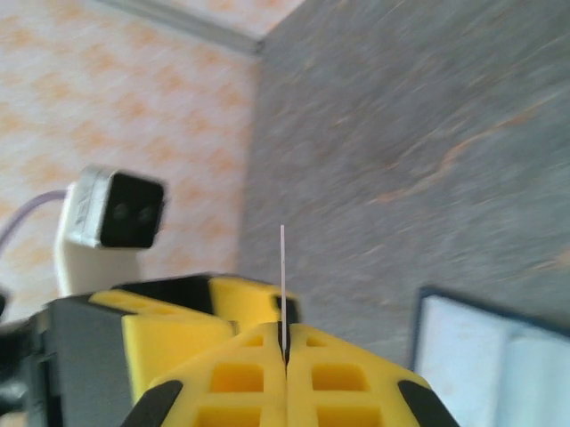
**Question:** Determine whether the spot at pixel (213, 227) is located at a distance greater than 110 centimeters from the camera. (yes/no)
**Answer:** no

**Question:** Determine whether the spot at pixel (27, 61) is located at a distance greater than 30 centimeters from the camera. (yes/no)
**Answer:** yes

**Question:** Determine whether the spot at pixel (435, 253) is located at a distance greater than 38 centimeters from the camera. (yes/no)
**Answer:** no

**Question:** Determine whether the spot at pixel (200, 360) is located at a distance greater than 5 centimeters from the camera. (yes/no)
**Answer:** yes

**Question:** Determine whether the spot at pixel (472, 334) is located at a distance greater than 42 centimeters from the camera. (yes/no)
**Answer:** no

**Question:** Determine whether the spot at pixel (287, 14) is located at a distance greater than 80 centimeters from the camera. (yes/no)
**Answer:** no

